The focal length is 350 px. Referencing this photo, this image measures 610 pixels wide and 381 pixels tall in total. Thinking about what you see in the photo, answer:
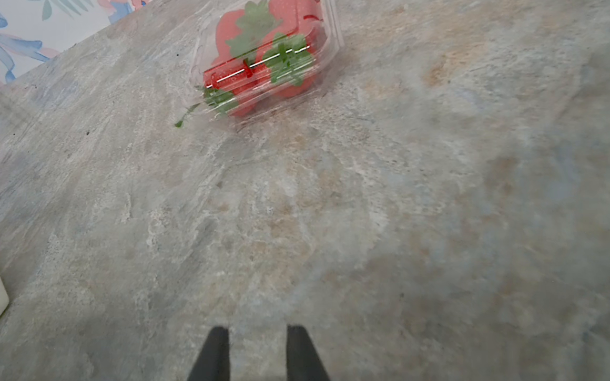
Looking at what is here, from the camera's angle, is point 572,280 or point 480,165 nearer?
point 572,280

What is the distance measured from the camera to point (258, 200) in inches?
7.83

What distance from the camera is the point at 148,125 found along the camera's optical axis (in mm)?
287

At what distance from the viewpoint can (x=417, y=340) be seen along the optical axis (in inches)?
5.46

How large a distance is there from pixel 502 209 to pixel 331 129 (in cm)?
9.1

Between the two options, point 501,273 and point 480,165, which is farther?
point 480,165

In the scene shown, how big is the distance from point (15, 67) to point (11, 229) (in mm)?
467

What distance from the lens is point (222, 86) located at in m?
0.204

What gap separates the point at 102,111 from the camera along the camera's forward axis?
33.8 centimetres

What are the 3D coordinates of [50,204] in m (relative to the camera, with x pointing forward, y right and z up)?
(0.288, -0.223, -0.012)

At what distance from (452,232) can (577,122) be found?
64 millimetres

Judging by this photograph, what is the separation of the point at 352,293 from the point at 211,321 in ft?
0.230

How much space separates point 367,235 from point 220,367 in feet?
0.317

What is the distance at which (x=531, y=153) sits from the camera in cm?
15.4

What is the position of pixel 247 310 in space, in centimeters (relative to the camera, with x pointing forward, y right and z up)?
(17.0, -2.8, -5.1)

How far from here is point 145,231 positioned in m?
0.224

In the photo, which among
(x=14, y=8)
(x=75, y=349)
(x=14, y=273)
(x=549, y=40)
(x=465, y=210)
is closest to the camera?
(x=465, y=210)

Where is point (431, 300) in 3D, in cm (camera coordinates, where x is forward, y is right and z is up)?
(14.3, 4.5, -3.7)

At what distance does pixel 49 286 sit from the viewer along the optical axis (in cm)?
23.4

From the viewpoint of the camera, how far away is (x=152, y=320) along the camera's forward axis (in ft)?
0.616

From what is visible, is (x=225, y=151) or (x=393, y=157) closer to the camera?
(x=393, y=157)

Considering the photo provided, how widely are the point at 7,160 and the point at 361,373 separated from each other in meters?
0.456

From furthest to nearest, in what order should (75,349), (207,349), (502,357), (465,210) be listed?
(75,349)
(465,210)
(502,357)
(207,349)
